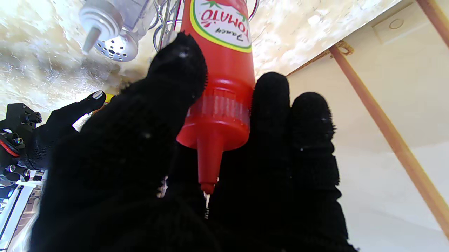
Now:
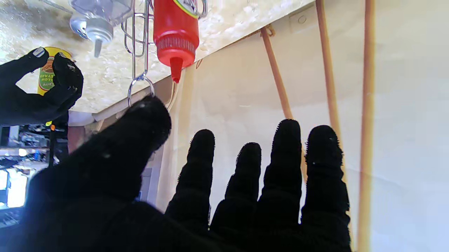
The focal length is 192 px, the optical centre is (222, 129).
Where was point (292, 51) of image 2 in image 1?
[388, 65]
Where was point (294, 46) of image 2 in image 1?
[390, 59]
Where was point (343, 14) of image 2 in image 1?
out of view
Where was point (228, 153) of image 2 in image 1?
hidden
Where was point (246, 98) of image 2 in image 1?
hidden
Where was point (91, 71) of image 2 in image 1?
hidden
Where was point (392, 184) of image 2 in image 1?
out of view
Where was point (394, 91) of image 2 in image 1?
out of view
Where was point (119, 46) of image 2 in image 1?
hidden
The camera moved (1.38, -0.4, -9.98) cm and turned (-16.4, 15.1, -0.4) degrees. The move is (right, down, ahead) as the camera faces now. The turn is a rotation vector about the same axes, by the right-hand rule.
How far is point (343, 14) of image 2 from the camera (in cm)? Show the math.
Same point in image 1: out of view, so can't triangulate
Estimated depth ≈ 29.4 cm
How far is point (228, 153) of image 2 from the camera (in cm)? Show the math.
Same point in image 1: hidden, so can't triangulate
Estimated depth ≈ 37.6 cm
